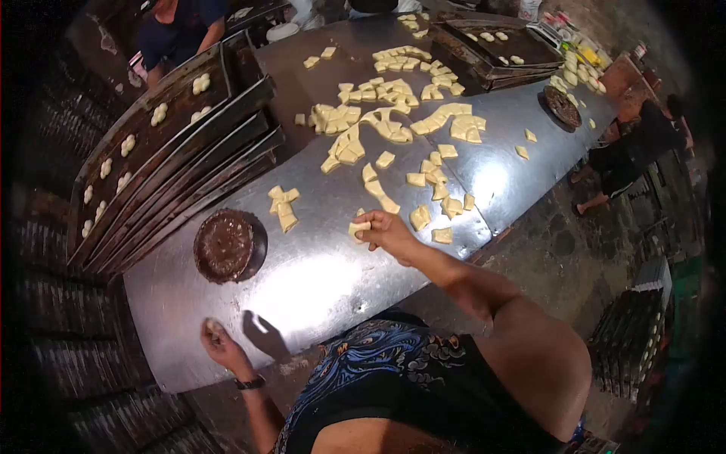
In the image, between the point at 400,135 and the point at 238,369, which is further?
the point at 400,135

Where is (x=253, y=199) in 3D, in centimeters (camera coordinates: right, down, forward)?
(-30.3, -6.1, 56.8)

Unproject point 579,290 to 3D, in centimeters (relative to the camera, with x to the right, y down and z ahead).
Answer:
(170.6, 54.6, 121.7)

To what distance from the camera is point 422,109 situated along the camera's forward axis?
2.139ft

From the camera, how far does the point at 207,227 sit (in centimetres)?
48.7

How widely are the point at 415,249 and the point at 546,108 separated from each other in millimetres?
930

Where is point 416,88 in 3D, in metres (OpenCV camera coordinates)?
(0.164, -0.444, 0.668)

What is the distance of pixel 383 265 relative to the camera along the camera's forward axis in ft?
1.751

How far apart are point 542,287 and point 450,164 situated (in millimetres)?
1370

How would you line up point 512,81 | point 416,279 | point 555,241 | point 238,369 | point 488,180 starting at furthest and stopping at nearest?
point 555,241, point 512,81, point 488,180, point 416,279, point 238,369

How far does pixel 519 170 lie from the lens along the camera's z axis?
0.610 metres

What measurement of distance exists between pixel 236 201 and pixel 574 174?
2.378m

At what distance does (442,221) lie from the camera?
1.816ft

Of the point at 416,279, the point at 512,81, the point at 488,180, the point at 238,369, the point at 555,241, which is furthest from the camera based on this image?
the point at 555,241

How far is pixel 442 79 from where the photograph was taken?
68.6 cm

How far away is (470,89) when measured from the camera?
0.676 metres

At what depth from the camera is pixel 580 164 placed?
134.2cm

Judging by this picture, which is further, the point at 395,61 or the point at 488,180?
the point at 395,61

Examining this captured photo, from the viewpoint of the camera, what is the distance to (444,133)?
2.068 ft

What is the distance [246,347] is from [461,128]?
85.7 centimetres

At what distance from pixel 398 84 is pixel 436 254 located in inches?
23.73

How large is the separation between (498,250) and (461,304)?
1.143m
